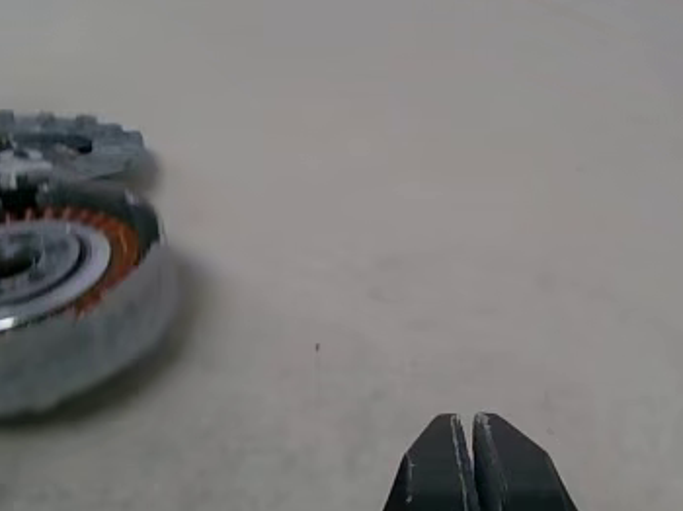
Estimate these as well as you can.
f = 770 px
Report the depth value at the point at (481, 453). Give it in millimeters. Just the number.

83

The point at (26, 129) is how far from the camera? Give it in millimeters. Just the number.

292

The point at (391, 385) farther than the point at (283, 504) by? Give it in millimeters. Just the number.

33

